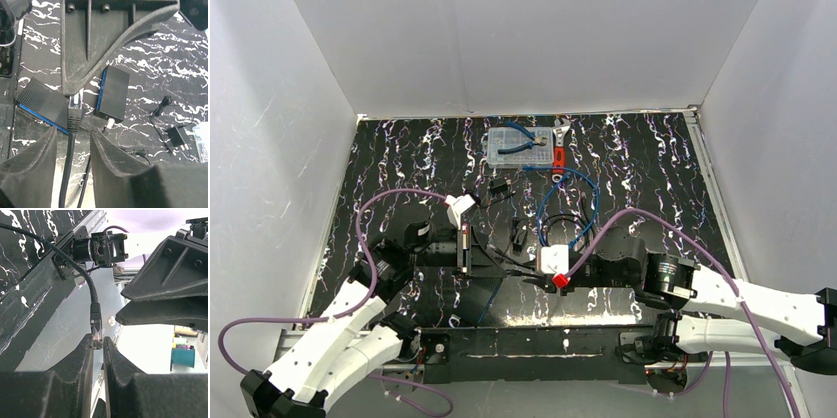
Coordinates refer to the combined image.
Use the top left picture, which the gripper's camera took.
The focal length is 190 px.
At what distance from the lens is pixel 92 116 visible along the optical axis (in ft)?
1.46

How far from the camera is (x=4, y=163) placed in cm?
7.0

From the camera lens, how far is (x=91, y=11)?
159 millimetres

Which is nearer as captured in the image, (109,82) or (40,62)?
(40,62)

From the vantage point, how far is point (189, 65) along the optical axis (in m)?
0.69

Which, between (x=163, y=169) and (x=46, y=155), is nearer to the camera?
(x=163, y=169)

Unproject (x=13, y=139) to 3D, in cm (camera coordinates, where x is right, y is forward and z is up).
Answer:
(-17.8, 34.5, -6.9)

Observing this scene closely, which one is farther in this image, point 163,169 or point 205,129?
point 205,129

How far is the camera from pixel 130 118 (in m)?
0.49

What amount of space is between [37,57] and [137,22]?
33.9 centimetres

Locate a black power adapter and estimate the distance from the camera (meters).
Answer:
[175,136], 0.511 meters

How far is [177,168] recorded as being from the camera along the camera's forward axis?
0.117 ft

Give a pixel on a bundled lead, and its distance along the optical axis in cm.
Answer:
(162,106), 50.9 cm

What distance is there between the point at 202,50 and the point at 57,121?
2.136ft

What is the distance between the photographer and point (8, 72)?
38.7 cm

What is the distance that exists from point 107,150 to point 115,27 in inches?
4.52

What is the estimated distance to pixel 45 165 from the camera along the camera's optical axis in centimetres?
7.9

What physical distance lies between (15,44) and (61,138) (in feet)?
0.82

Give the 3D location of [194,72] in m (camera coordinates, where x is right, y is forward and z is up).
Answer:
(0.302, 0.690, 0.108)
